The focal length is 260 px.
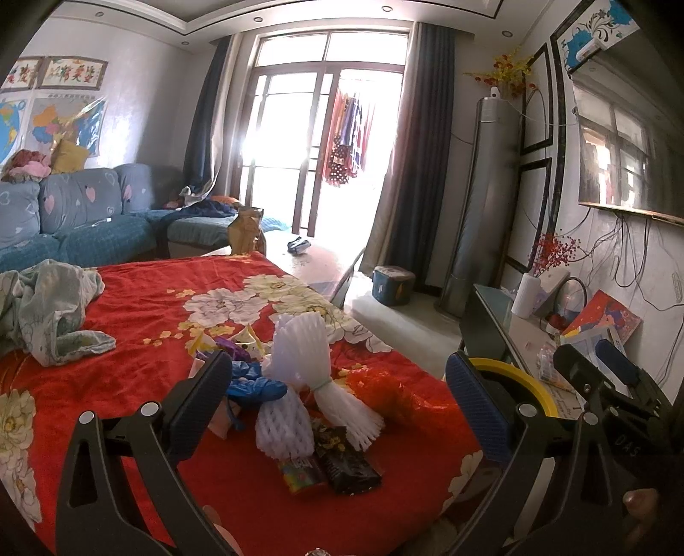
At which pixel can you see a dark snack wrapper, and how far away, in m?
(349, 468), 0.191 m

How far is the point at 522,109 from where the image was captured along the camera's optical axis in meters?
1.465

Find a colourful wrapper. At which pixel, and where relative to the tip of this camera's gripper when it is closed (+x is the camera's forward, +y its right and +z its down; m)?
(302, 471), offset (0.046, -0.032, 0.125)

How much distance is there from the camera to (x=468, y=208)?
176.9 cm

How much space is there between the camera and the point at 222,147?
240.8cm

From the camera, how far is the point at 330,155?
2.910 metres

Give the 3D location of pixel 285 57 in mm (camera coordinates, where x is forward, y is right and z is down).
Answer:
(2136, -618, -2534)

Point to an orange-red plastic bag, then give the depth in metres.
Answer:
[398,396], 0.256 metres

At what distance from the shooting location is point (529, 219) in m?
1.453

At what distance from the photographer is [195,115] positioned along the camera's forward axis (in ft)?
7.009

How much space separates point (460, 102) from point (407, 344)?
80.58 inches

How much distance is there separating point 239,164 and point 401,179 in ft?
5.908

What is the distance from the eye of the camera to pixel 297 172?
256.0 centimetres

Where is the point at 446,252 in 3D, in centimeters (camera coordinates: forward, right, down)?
(215.1, 92.5, -24.3)

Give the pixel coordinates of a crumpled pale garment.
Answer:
(47, 317)

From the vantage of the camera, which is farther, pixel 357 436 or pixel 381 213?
pixel 381 213

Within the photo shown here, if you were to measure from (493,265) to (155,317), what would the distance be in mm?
2104

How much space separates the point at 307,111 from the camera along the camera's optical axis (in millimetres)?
2316

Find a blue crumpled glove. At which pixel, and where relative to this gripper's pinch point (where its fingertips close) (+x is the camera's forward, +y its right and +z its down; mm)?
(257,387), offset (68, -69, 54)

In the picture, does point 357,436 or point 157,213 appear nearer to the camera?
point 357,436

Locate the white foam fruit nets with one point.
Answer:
(299, 364)

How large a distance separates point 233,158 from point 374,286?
2.069 metres

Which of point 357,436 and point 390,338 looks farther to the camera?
point 390,338
